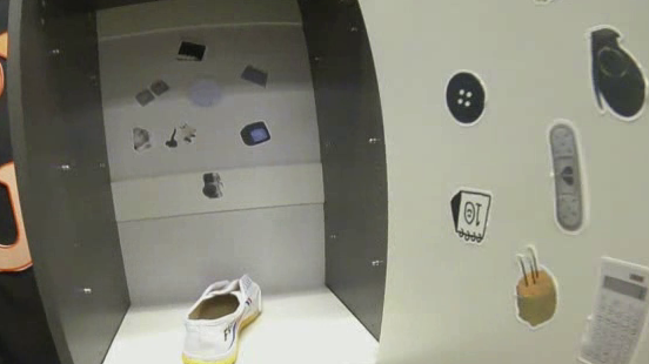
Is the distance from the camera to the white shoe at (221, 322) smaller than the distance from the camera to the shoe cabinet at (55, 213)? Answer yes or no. No
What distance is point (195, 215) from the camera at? 55.6 centimeters
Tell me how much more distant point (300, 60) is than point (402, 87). 28.1 centimeters
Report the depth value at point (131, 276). 52.6 centimeters
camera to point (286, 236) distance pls 60.2 centimeters
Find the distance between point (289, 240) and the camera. 60.5 centimeters
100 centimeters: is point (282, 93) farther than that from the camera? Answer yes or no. No
